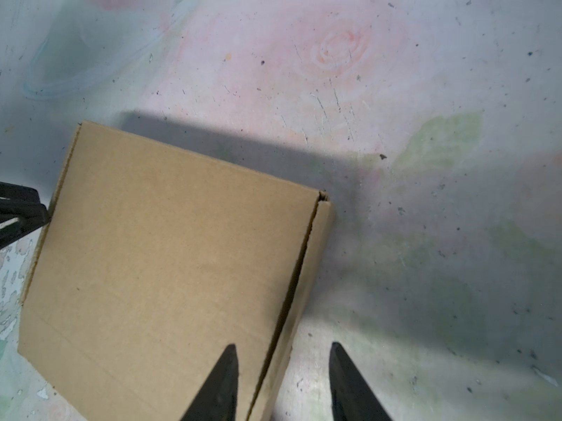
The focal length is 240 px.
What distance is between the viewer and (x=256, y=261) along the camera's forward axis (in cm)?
12.4

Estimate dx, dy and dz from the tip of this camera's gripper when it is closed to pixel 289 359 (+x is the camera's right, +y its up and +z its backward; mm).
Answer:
(7, -36, -57)

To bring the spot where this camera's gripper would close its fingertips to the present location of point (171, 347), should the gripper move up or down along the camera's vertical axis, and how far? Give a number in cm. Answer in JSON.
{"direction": "down", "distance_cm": 2.0}

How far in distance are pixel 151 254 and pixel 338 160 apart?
13.3 cm

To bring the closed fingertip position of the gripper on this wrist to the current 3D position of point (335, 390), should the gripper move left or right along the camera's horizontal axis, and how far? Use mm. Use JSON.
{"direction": "right", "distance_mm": 20}

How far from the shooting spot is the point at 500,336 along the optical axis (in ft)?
0.398

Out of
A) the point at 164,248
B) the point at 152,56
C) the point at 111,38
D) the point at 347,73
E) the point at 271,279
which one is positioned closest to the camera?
the point at 271,279

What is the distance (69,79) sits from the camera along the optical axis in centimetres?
26.4

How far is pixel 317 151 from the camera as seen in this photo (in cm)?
16.6

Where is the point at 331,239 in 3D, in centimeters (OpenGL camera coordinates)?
(3.3, -1.8, -15.4)

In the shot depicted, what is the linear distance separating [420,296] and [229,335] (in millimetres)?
109

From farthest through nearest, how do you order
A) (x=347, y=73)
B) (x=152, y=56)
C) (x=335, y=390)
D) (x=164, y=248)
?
(x=152, y=56) > (x=347, y=73) > (x=164, y=248) > (x=335, y=390)

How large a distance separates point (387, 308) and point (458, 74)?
13.8cm

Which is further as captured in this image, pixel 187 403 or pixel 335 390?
pixel 187 403

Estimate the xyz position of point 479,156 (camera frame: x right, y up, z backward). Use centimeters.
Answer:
(11.3, 2.8, -13.6)

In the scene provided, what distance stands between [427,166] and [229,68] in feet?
0.539

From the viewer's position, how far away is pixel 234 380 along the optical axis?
3.26 inches

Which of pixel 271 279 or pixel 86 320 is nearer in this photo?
pixel 271 279

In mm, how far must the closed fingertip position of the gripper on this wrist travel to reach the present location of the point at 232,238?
61

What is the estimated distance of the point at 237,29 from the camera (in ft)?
0.663

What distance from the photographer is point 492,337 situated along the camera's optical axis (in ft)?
0.401

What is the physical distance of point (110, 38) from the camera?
0.826 ft

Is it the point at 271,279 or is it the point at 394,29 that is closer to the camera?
the point at 271,279

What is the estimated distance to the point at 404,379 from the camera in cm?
13.1

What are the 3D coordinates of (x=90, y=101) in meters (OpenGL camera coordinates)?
(-0.197, 0.104, -0.249)

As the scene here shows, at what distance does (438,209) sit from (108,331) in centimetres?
21.6
